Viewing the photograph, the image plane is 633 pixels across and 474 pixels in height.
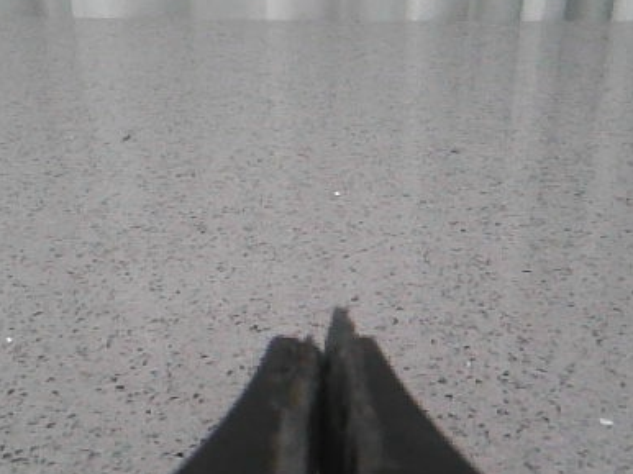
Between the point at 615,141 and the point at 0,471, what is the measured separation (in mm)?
356

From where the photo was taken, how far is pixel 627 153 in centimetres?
42.7

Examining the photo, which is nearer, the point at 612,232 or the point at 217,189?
the point at 612,232

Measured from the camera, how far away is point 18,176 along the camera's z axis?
0.394m

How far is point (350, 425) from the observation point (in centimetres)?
9.5

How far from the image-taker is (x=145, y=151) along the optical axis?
0.427m

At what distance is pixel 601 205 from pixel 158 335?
0.694 ft

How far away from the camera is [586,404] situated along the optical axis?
24.3 centimetres

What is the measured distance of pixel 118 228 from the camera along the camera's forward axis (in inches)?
13.55

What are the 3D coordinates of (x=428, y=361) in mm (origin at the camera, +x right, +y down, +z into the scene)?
(36, 40, 262)

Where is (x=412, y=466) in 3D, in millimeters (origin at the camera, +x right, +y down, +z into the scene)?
(10, 23, 83)

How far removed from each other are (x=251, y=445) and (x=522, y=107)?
1.458ft

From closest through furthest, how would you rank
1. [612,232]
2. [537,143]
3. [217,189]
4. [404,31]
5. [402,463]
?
1. [402,463]
2. [612,232]
3. [217,189]
4. [537,143]
5. [404,31]

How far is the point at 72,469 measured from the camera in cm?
21.8

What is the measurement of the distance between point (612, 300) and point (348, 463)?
0.753 ft

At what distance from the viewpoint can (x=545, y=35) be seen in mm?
677

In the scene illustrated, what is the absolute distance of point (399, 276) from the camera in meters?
0.309

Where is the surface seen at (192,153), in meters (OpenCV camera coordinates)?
(-0.066, -0.044, 0.425)

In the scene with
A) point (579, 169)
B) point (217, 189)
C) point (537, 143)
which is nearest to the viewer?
point (217, 189)

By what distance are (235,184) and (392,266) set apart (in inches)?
4.17

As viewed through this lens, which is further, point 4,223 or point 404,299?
point 4,223

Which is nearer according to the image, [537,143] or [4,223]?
[4,223]

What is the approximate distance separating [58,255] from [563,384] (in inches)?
7.76
